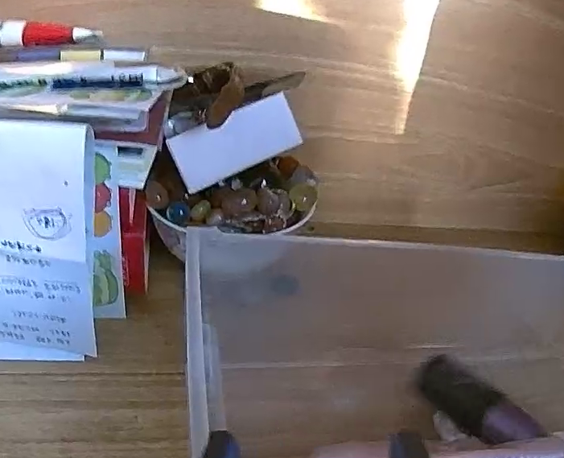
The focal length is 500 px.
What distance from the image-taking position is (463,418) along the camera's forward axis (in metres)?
0.22

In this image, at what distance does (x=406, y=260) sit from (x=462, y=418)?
8.5cm

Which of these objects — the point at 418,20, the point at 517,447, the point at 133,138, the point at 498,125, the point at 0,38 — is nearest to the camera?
the point at 517,447

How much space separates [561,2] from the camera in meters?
0.33

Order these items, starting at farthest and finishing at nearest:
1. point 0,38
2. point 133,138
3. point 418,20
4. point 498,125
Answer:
point 498,125, point 418,20, point 0,38, point 133,138

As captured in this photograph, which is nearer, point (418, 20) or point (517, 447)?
point (517, 447)

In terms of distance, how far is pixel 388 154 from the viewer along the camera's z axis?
0.38 m

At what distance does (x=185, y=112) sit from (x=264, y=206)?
0.07 metres

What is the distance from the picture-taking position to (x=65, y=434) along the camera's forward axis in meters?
0.21

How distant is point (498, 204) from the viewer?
428mm

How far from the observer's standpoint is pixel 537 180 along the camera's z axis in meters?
0.42

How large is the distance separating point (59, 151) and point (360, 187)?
0.862 feet

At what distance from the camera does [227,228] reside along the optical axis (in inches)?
10.96

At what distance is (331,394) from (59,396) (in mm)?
143

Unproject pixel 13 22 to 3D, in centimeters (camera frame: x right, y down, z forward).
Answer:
(-17.0, -13.9, 26.4)

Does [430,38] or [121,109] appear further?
[430,38]

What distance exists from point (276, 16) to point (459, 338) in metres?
0.24

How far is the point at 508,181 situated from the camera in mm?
415

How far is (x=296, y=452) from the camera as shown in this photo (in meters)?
0.22

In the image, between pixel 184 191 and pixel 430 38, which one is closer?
pixel 184 191

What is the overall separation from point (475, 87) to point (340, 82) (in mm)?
111

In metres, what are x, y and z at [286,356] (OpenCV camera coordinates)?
(0.002, 0.070, 0.265)

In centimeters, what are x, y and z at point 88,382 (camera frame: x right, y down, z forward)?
(-10.2, 7.6, 23.5)
